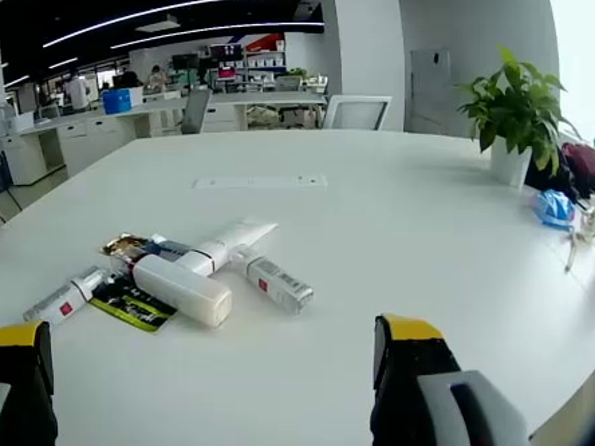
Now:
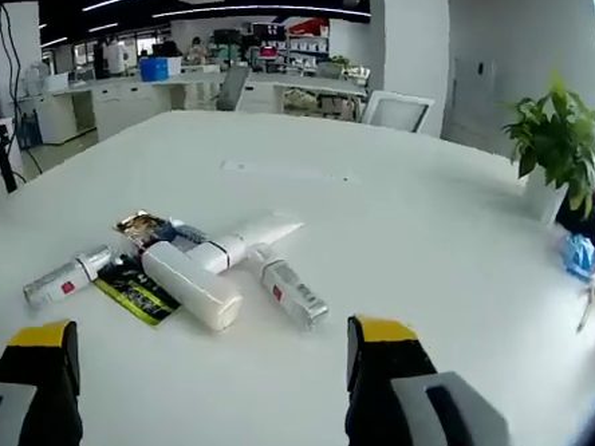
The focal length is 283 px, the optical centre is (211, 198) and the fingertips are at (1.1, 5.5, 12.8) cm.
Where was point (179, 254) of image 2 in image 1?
[167, 263]
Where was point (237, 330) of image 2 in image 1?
[231, 323]
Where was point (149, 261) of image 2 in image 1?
[140, 274]
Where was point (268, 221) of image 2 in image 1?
[245, 225]
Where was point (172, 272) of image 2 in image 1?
[163, 280]
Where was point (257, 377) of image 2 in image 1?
[256, 361]
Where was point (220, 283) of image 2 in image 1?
[210, 282]
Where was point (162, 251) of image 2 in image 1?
[151, 262]
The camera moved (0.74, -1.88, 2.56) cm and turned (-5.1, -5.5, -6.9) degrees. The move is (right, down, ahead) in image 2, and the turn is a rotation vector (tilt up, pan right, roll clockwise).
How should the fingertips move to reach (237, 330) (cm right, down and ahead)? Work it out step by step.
In image 1: (231, 323)
Lens distortion: small
Without the rotation = (231, 323) rotated by (5.1, 5.5, 6.9) degrees = (244, 298)
Disparity in y = 298 - 330 = -32 px
Pixels from centre = 298 - 198 = 100 px
Depth = (focal length * move down - pixels from centre * move ahead) / disparity = (283 * (-1.88) - 100 * 2.56) / (-32) = (-532.04 - 256) / (-32) = -788.04 / (-32) = 24.6 cm
Right of the camera ≈ 2.5 cm
Down from the camera ≈ 12.5 cm
From the fingertips = (right, down, depth) - fingertips = (2.5, 12.5, 24.6) - (1.1, 5.5, 12.8) = (1.4, 7.0, 11.8) cm
Between the fingers? no
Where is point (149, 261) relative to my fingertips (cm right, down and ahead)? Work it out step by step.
In image 1: (140, 274)
Lens distortion: small
Without the rotation = (140, 274) rotated by (5.1, 5.5, 6.9) degrees = (163, 239)
Disparity in y = 239 - 261 = -22 px
Pixels from centre = 239 - 198 = 41 px
Depth = (focal length * move down - pixels from centre * move ahead) / disparity = (283 * (-1.88) - 41 * 2.56) / (-22) = (-532.04 - 104.96) / (-22) = -637 / (-22) = 29.0 cm
Right of the camera ≈ -6.6 cm
Down from the camera ≈ 6.8 cm
From the fingertips = (right, down, depth) - fingertips = (-6.6, 6.8, 29.0) - (1.1, 5.5, 12.8) = (-7.7, 1.3, 16.2) cm
Between the fingers? no
